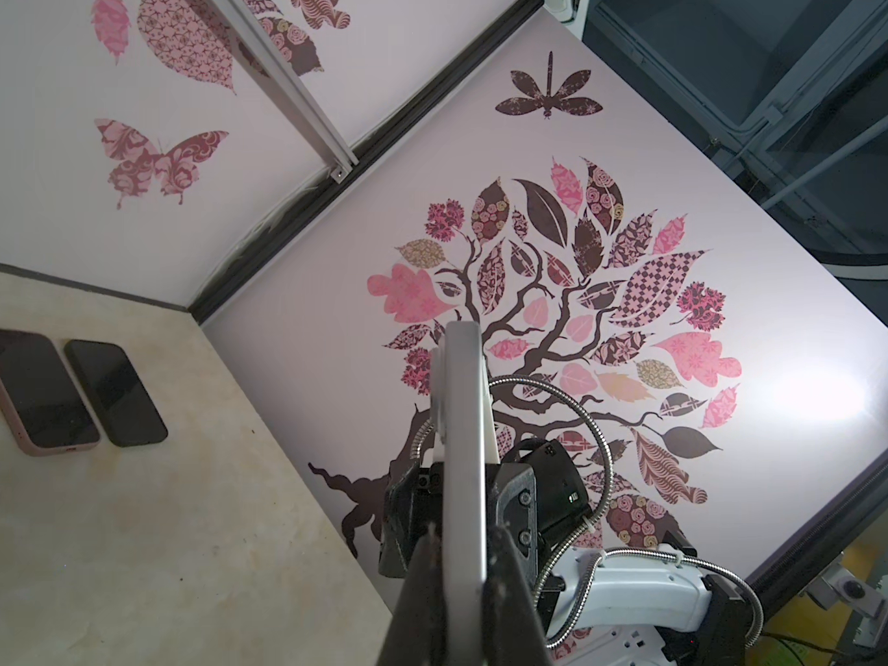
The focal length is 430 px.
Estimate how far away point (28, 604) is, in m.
0.333
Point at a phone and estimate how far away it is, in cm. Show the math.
Position in the image: (50, 421)
Opposite edges: (4, 329), (65, 451)
Size in the image = √((65 − 4)² + (451 − 329)²) = 136 px
True size ≈ 14.6 cm
Distance from the camera = focal length × true size ÷ size in the image = 430 × 14.6 ÷ 136 = 46.2 cm
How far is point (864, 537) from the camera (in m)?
0.723
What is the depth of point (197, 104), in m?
0.621
